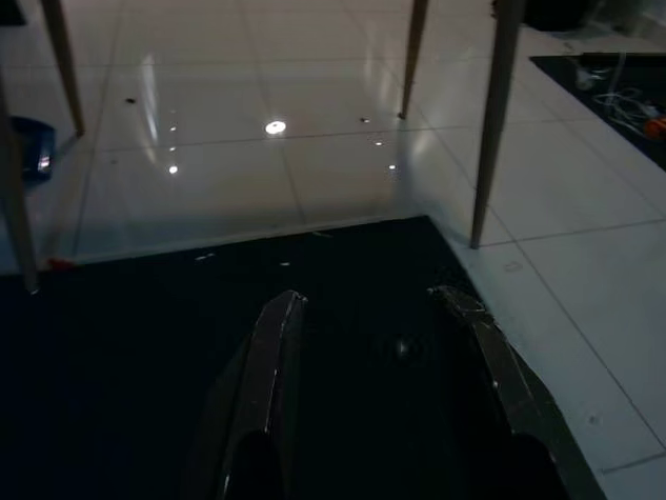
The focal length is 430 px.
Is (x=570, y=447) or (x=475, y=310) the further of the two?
(x=475, y=310)

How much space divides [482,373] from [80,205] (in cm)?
131.0

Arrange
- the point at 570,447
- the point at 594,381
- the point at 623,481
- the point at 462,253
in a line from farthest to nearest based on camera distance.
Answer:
the point at 462,253
the point at 594,381
the point at 623,481
the point at 570,447

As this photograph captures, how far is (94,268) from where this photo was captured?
1.031 metres

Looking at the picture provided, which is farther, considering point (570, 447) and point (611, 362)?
point (611, 362)

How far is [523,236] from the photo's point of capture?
1.230m

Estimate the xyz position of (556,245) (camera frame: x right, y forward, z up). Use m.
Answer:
(0.631, 1.214, 0.012)

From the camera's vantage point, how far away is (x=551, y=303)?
1071 mm

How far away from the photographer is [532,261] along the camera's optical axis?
1163 mm

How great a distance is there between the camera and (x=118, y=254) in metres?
1.067

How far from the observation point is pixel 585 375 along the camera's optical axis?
94.5cm

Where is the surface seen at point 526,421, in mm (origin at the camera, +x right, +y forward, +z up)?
(30, 67, -27)

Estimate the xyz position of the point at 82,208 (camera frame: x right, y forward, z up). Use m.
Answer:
(-0.673, 1.164, 0.111)

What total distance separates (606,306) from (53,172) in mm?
1554

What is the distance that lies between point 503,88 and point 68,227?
3.589 ft

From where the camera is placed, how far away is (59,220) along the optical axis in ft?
3.698

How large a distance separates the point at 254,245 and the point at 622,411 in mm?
910

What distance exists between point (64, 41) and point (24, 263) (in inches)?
23.62

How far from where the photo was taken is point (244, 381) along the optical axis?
75 millimetres

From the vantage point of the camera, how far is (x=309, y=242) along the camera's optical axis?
1141 mm

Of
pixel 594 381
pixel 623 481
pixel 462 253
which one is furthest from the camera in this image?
pixel 462 253

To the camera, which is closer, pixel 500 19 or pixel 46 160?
pixel 500 19

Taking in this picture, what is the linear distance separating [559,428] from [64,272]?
45.68 inches
